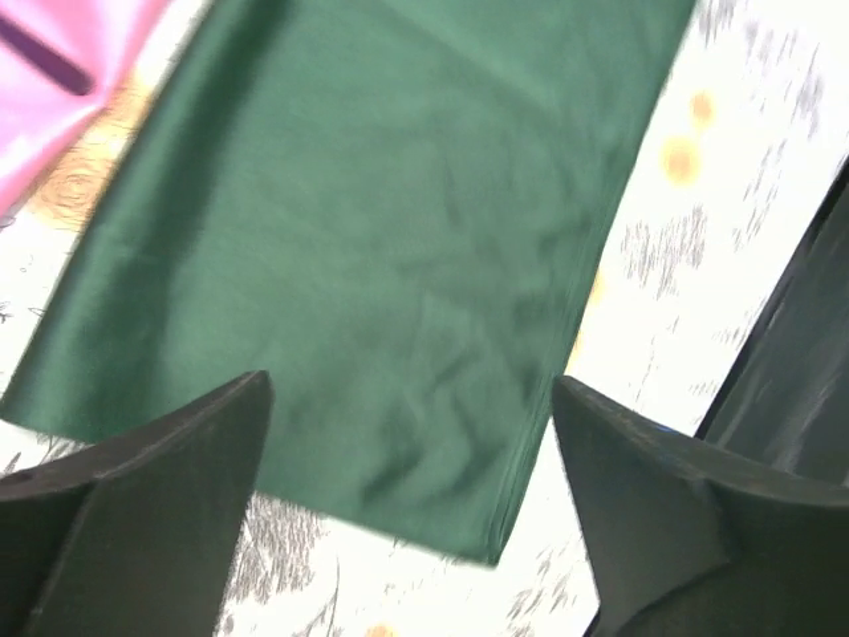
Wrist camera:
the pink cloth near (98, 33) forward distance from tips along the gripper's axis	14.9 cm.
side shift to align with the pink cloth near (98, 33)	Left 13.2 cm.
